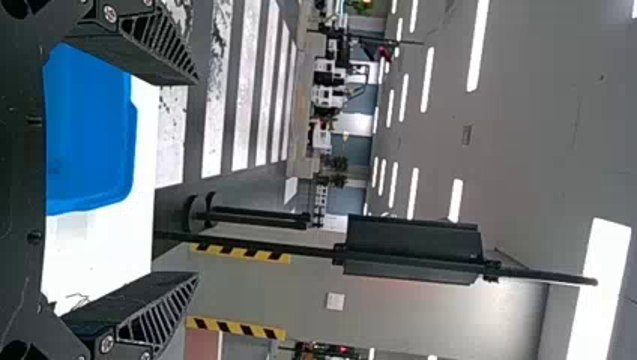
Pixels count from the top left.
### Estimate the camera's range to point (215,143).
2.79 metres

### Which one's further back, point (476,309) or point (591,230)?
point (476,309)

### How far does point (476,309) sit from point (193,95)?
2.58 metres

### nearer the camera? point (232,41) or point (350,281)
point (350,281)

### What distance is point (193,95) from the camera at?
2.29 metres

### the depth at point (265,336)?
2.51 metres

